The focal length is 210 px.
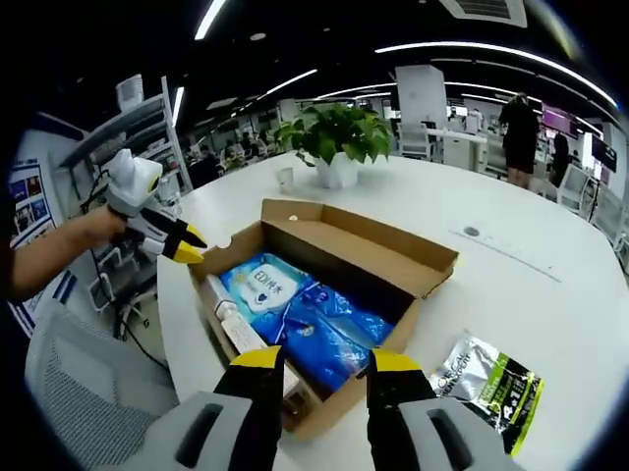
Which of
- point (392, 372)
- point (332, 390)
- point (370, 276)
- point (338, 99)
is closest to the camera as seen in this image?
point (392, 372)

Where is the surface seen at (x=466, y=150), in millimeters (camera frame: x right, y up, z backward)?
(1940, 1393, -2083)

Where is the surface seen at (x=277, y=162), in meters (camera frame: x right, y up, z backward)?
(-0.331, 0.652, -1.373)

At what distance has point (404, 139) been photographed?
2.676m

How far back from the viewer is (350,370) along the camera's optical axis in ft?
0.517

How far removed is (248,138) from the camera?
5.024 meters

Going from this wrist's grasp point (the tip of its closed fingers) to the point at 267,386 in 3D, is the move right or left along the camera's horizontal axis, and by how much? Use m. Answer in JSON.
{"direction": "left", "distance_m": 0.033}

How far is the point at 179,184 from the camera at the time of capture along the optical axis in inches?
68.14

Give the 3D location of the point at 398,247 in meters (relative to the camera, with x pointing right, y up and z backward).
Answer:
(0.126, 0.008, -0.335)

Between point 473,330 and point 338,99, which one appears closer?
point 473,330

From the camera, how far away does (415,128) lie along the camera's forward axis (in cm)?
248.2

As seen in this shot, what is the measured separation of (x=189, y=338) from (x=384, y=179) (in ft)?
2.477

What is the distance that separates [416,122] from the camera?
401.5 centimetres

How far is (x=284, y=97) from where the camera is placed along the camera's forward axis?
4.985m

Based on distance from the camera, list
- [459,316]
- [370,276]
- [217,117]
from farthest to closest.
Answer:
[217,117] → [459,316] → [370,276]

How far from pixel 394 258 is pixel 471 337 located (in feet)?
0.547

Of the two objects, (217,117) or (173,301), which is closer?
(173,301)

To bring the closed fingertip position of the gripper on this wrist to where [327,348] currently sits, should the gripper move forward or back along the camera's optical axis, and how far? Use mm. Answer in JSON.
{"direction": "forward", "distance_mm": 54}

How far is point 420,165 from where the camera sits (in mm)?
846

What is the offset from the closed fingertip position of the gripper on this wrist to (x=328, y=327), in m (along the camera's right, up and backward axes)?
(-0.006, -0.021, -0.075)

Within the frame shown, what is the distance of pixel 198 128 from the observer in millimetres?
4513

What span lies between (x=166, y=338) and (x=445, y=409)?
0.404 meters

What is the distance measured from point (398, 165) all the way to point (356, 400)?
93.9 cm

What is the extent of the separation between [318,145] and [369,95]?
6119 mm

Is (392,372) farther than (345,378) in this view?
No

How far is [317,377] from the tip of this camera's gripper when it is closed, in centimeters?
7.5

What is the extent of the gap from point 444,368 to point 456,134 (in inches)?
126.46
